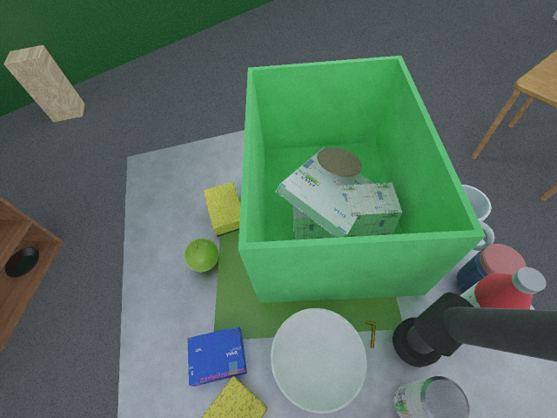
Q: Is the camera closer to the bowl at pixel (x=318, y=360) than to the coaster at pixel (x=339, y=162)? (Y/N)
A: Y
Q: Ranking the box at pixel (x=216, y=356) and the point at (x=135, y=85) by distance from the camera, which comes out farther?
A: I'd go with the point at (x=135, y=85).
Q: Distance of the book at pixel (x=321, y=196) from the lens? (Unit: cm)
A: 55.2 cm or so.
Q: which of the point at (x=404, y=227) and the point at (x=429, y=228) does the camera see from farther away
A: The point at (x=404, y=227).
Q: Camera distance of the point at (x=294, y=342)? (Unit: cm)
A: Estimated at 50.6 cm.
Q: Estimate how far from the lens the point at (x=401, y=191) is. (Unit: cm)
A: Its depth is about 60.3 cm.
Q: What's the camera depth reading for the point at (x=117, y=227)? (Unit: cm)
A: Somewhere near 159.4 cm.
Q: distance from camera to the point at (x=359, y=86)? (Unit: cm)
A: 63.1 cm, roughly.
